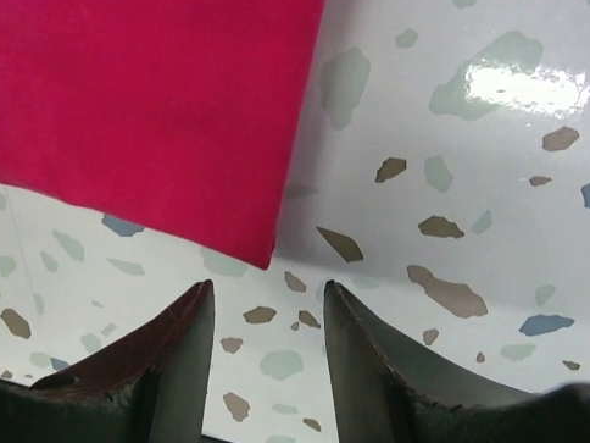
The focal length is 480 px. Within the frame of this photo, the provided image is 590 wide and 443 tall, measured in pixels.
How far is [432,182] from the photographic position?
0.464 ft

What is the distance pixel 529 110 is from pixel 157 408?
0.113m

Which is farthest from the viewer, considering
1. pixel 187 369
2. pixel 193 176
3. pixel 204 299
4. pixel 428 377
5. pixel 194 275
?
pixel 194 275

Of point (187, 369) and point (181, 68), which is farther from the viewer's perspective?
point (181, 68)

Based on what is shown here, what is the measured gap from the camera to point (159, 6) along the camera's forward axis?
0.121 metres

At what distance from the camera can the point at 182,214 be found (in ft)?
0.507

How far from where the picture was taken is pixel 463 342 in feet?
0.564

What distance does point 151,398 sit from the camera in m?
0.071

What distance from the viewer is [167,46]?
12.6 cm

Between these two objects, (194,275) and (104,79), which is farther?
(194,275)

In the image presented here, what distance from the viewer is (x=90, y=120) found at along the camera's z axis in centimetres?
14.2

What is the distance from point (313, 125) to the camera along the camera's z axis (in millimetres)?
139

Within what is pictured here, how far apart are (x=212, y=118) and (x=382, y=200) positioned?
5.6 centimetres

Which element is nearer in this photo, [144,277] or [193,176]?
[193,176]

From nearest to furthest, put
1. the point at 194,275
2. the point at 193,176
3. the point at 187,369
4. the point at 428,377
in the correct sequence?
the point at 428,377, the point at 187,369, the point at 193,176, the point at 194,275

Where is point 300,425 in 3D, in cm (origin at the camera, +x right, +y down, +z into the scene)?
(0.2, 9.3, 21.7)

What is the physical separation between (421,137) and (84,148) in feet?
0.332

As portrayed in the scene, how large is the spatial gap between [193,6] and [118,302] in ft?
0.410

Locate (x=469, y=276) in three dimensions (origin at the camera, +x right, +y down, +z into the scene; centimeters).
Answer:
(5.6, 1.8, 15.7)

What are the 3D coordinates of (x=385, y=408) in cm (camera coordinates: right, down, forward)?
(1.3, 2.7, 6.9)

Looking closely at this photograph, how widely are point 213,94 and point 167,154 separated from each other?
2.5 centimetres

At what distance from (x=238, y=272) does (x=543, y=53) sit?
11.4 cm

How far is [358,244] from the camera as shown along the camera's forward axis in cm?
15.8
